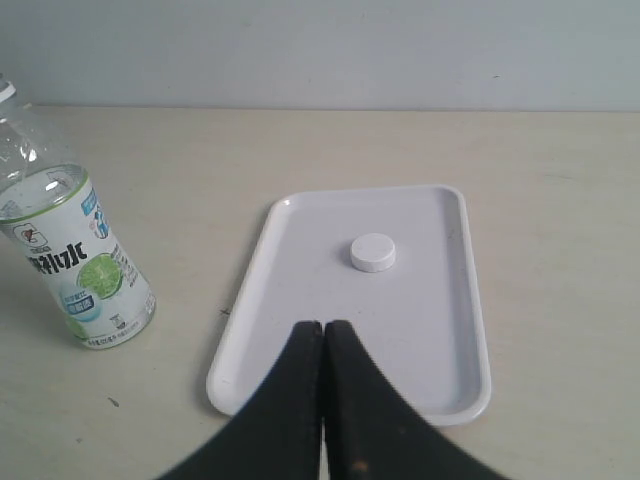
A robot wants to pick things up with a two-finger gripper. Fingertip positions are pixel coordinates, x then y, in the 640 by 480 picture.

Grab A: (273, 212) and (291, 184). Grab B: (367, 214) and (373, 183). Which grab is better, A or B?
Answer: B

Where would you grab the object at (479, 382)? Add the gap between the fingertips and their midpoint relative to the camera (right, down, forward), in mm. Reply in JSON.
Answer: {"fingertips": [[373, 212], [382, 184]], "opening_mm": 49, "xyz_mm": [63, -24, 520]}

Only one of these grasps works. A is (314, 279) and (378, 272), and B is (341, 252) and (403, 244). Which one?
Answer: B

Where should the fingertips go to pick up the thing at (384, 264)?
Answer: [[340, 262], [406, 254]]

